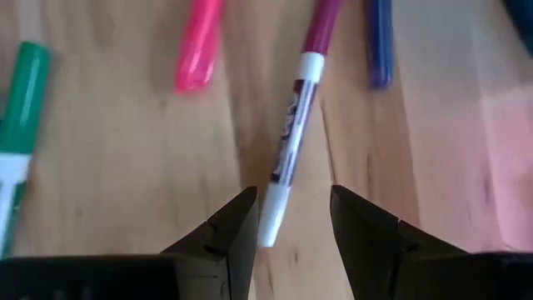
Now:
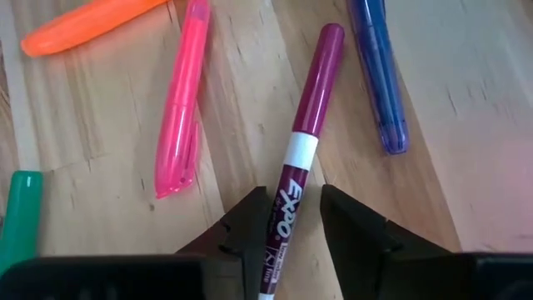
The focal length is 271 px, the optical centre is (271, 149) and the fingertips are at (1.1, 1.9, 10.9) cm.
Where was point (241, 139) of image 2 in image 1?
[254, 57]
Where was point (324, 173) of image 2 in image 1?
[321, 99]
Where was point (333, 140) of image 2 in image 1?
[331, 69]
